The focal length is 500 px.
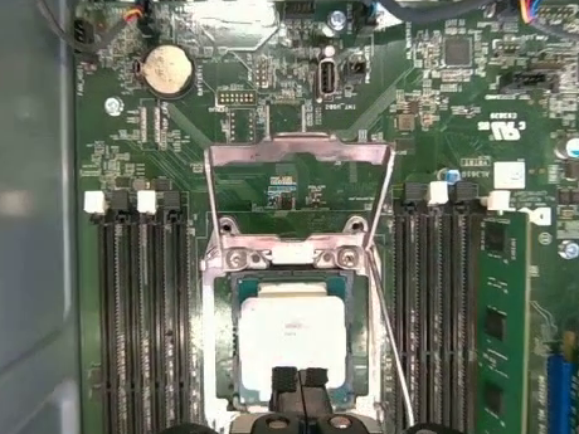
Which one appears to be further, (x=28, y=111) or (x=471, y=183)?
(x=471, y=183)

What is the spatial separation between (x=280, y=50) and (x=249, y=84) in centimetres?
1.9

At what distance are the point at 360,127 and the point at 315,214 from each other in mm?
42

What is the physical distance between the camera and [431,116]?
212mm

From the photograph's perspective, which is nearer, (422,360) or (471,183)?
(471,183)

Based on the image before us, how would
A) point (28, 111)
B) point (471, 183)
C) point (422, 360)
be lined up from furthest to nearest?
point (422, 360) > point (471, 183) > point (28, 111)

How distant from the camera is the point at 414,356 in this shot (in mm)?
217

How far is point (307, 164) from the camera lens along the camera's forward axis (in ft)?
0.693

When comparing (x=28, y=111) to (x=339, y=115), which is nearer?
(x=28, y=111)

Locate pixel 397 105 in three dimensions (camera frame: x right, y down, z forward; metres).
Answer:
(0.046, -0.048, 0.212)

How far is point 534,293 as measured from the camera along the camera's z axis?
220mm

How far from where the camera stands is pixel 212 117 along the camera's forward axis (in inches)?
8.20

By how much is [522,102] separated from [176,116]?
148 millimetres

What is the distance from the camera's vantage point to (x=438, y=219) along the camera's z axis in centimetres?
21.1

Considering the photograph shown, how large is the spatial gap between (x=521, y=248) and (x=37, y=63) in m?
0.190

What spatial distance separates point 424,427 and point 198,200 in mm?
131

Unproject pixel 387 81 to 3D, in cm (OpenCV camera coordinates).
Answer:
(4.1, -5.8, 21.1)

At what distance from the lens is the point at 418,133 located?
21.4 cm

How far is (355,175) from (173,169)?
0.077 meters

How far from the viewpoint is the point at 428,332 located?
0.217 meters

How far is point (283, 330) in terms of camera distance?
20.7cm

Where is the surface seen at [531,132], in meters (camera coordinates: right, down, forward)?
(0.104, -0.036, 0.216)

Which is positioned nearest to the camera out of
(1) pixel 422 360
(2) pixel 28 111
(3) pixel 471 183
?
(2) pixel 28 111
